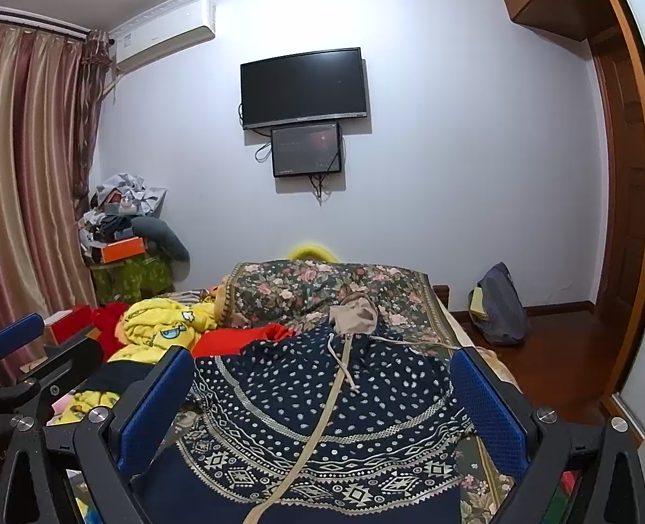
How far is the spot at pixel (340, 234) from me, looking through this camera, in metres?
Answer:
About 1.764 metres from the camera.
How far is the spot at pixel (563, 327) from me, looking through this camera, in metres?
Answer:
About 1.492 metres from the camera.
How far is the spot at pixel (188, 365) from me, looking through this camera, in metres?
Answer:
About 0.103 metres from the camera.
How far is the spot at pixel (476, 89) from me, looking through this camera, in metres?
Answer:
About 1.408 metres from the camera.
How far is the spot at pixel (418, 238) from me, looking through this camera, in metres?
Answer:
About 1.703 metres from the camera.
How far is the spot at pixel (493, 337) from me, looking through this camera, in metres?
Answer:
About 1.463 metres from the camera.
